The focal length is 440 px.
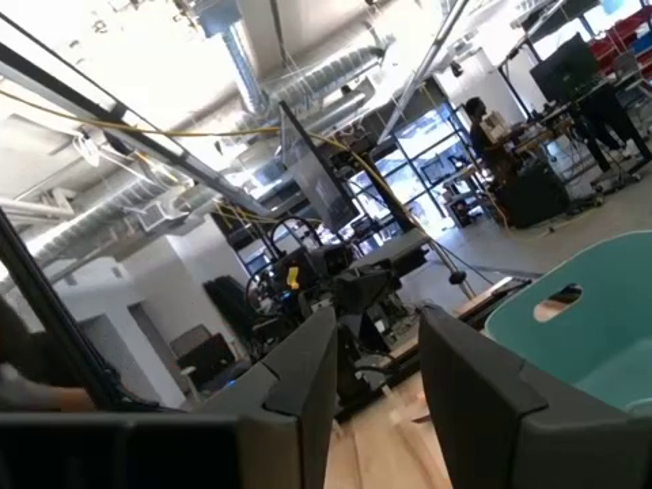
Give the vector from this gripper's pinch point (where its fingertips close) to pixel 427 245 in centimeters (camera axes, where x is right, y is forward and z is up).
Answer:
(28.9, 120.6, 1.7)

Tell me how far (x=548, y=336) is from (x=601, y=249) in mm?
109

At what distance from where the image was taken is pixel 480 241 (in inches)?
190.80

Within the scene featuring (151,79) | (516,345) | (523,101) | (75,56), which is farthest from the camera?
(523,101)

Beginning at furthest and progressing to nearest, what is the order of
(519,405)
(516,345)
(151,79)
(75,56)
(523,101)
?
(523,101) → (151,79) → (75,56) → (516,345) → (519,405)

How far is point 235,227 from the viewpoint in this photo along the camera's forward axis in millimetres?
5112

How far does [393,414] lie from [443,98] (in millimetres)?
4906

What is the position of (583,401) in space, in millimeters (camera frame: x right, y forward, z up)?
(37, 62, -23)

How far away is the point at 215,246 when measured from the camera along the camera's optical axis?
16.695ft

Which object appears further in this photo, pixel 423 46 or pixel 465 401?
pixel 423 46

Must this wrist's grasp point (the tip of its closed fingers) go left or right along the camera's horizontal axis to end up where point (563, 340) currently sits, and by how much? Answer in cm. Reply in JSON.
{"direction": "right", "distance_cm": 24.0}

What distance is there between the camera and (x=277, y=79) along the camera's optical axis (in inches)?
166.14

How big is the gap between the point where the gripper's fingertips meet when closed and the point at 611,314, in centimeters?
46.3

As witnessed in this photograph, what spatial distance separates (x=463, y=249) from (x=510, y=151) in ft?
3.994

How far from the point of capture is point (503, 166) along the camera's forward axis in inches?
169.31

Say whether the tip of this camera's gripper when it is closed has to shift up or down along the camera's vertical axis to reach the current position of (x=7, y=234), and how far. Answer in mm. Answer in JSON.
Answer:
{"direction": "up", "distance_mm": 35}

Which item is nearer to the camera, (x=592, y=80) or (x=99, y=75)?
(x=99, y=75)

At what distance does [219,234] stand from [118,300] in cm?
126.7

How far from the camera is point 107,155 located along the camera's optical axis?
3.743m

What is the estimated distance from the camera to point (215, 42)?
3348mm

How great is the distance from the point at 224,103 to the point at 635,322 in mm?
4127

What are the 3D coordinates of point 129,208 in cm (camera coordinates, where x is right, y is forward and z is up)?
(-192.6, 440.3, 35.2)

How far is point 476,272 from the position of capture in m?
3.957

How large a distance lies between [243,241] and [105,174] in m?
1.591

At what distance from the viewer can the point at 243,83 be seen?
3.697m

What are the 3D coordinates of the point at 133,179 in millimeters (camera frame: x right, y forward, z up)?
(-1774, 4141, 595)

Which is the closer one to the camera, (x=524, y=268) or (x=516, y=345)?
(x=516, y=345)
